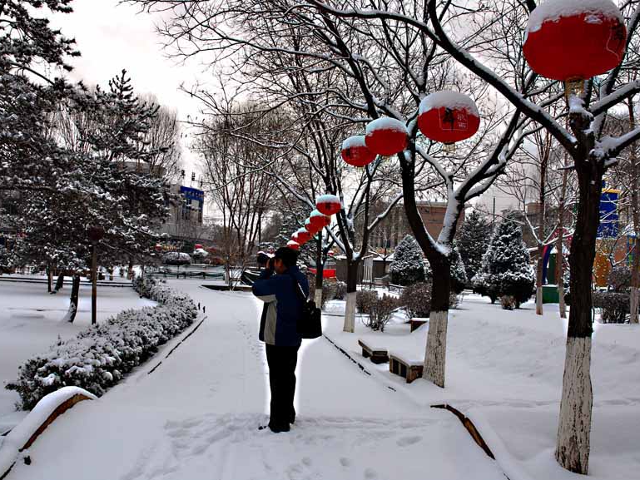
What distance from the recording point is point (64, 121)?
22831 mm

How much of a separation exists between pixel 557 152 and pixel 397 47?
8364 mm

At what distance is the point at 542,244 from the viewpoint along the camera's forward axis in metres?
15.6

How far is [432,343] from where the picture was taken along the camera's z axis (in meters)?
7.07

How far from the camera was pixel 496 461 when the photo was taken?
3890 millimetres

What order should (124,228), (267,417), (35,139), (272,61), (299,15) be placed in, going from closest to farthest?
(267,417) → (299,15) → (35,139) → (272,61) → (124,228)

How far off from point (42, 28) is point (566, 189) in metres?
16.2

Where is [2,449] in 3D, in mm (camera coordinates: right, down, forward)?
(-2351, 1555, 3434)

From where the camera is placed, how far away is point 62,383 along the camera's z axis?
6029 mm

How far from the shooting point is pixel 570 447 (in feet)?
12.5

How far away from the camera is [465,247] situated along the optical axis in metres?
39.3

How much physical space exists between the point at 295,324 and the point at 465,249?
36902 millimetres

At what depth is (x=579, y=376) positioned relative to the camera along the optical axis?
385 cm

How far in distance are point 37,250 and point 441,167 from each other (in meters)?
13.1

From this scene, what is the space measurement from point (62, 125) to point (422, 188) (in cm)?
1894

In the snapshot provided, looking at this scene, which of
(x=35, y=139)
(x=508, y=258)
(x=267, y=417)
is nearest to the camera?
(x=267, y=417)

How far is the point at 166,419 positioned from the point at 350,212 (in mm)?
11415

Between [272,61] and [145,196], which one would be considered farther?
[145,196]

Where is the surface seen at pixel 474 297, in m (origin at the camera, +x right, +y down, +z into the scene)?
(10.42, 3.87, 31.08)

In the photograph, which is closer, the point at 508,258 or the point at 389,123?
the point at 389,123

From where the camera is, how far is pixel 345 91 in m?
12.7

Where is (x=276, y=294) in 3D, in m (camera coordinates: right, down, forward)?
(-0.43, 0.53, 4.57)

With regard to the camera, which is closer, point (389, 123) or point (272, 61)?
point (389, 123)
